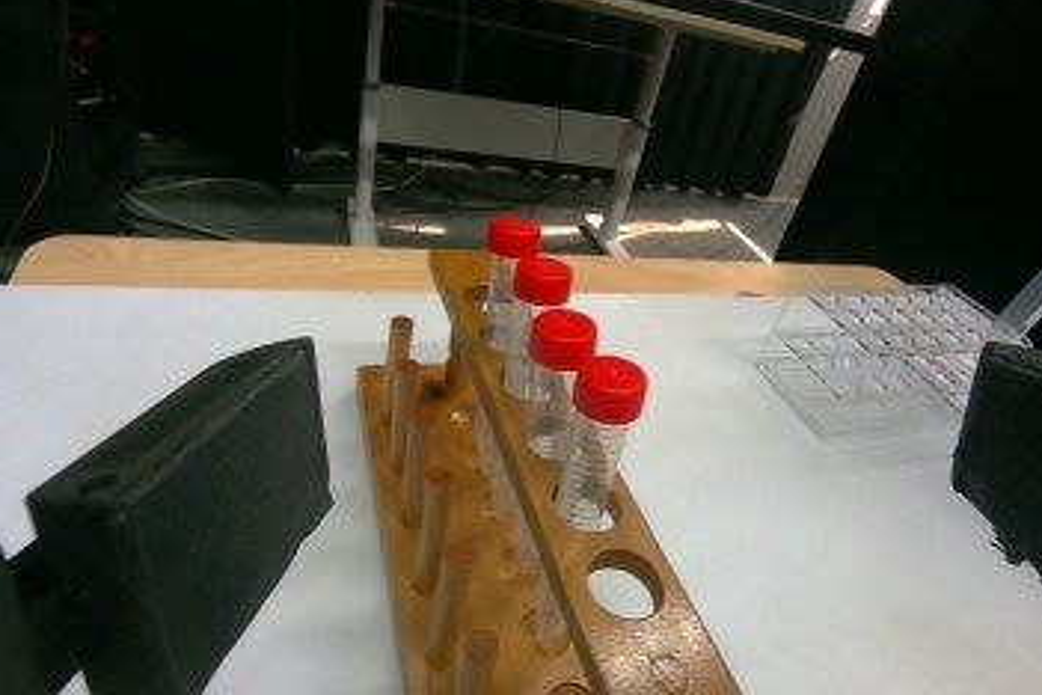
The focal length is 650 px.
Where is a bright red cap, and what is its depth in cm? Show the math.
Location: (541, 274)
Endpoints: (515, 280), (571, 280)
Size in the image = 571 - 515 = 56 px
Real size ~ 2.0 cm
Distance = focal length * real size / size in the image = 650 * 2.0 / 56 = 23.2 cm
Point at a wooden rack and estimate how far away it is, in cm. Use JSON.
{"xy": [651, 654], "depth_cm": 16.8}
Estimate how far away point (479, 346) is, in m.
0.262
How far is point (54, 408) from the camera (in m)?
0.289
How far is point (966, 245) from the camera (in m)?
1.345
